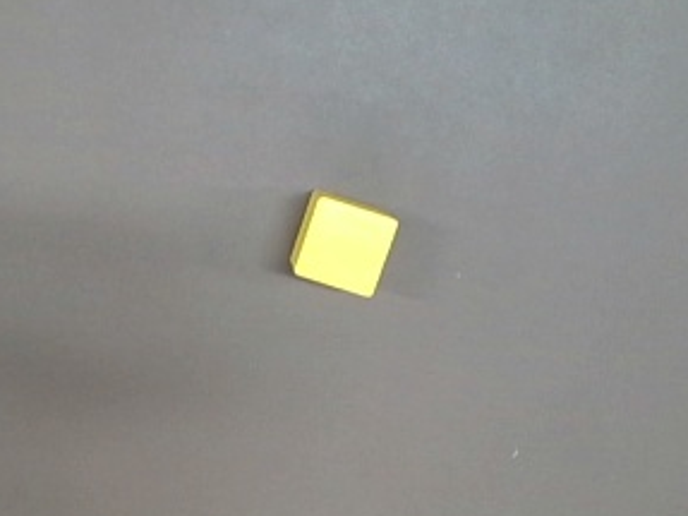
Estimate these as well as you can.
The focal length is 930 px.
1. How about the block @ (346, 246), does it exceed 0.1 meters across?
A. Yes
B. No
B
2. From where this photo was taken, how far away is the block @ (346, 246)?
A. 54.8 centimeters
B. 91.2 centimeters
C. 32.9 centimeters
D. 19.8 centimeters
A
